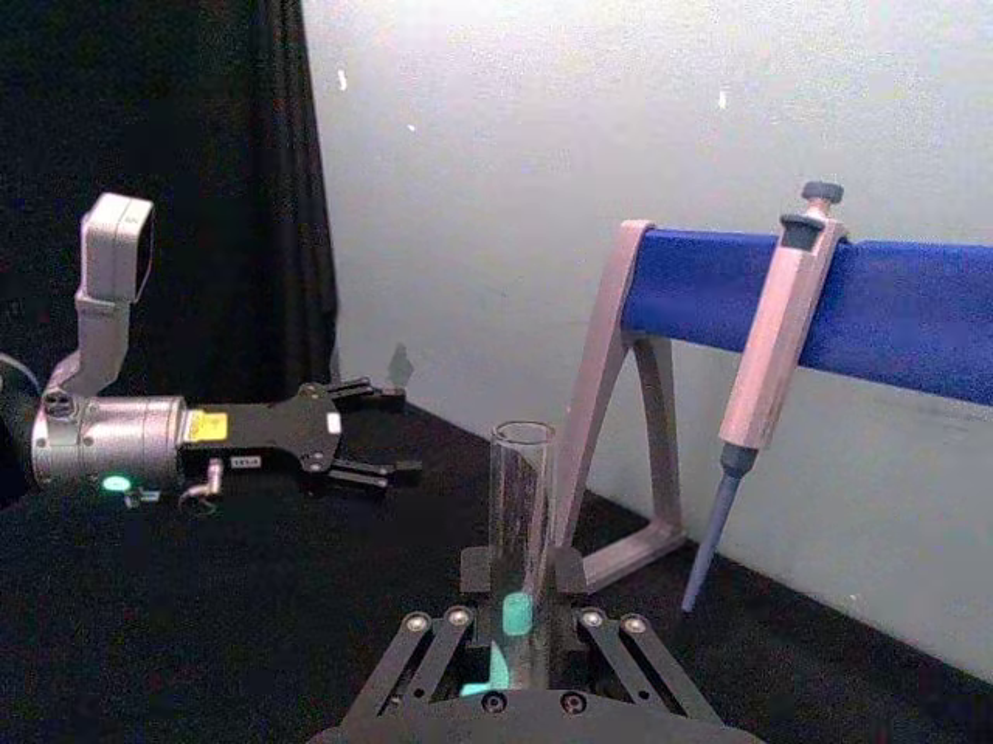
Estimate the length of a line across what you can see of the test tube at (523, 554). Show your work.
Real size ≈ 1.3 cm
Edge pixels: (491, 554), (549, 555)
Size in the image = √((549 − 491)² + (555 − 554)²) = 58 px
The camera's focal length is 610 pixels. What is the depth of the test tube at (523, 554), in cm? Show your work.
Distance from the camera = focal length × real size / size in the image = 610 × 1.3 / 58 = 13.7 cm
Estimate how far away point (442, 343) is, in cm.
81.1
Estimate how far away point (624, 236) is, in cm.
41.5
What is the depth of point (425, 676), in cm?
11.7
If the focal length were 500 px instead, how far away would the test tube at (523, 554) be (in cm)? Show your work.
Distance from the camera = focal length × real size / size in the image = 500 × 1.3 / 58 = 11.2 cm
